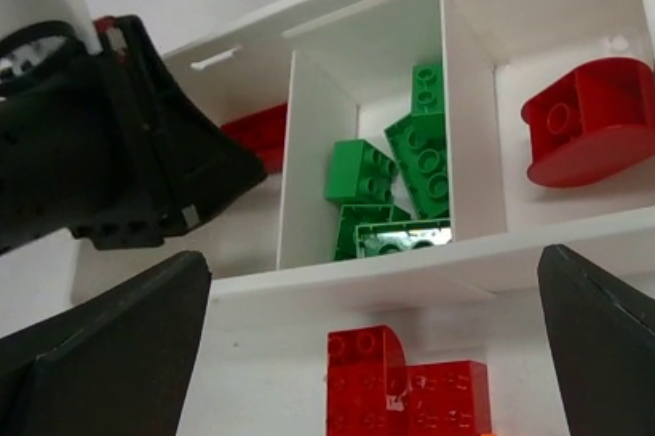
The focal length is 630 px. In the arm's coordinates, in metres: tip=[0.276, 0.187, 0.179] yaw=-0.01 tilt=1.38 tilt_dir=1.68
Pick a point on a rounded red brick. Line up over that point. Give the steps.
Rounded red brick: at (598, 120)
Going straight down, the gripper lands at: (573, 368)
Error right in the picture ~ 0.038 m
Error up in the picture ~ 0.082 m
Picture right, in the arm's axes = (cos(yaw), sin(yaw)) = (cos(-0.01), sin(-0.01)) = (1.000, -0.010)
Picture up, in the arm's axes = (-sin(yaw), cos(yaw)) = (0.010, 1.000)
Move = error right * picture right + error up * picture up = 0.038 * (1.000, -0.010) + 0.082 * (0.010, 1.000) = (0.039, 0.082) m
New position = tip + move = (0.276, 0.187) + (0.039, 0.082) = (0.315, 0.269) m
Length of the move = sqrt(0.039**2 + 0.082**2) = 0.091 m
Already lined up (within 0.02 m)? 0.091 >= 0.02, so no
